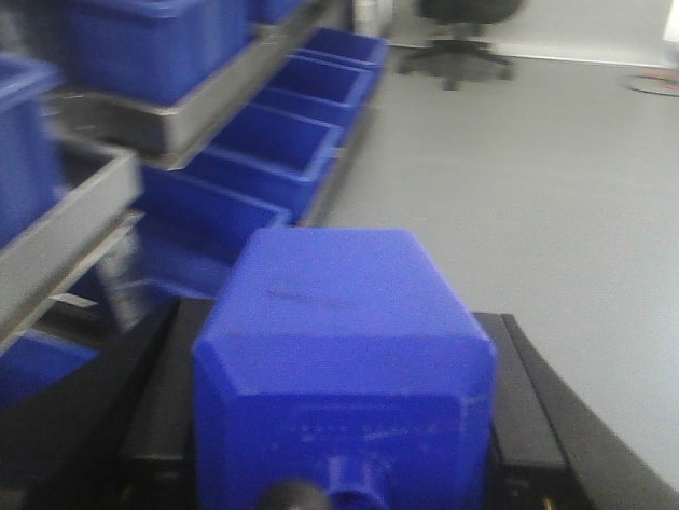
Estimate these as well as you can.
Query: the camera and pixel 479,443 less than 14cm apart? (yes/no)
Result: yes
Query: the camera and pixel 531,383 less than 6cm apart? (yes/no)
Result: no
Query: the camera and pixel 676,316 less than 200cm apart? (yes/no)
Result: yes
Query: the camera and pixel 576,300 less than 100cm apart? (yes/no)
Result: no
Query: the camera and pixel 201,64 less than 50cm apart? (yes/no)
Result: no
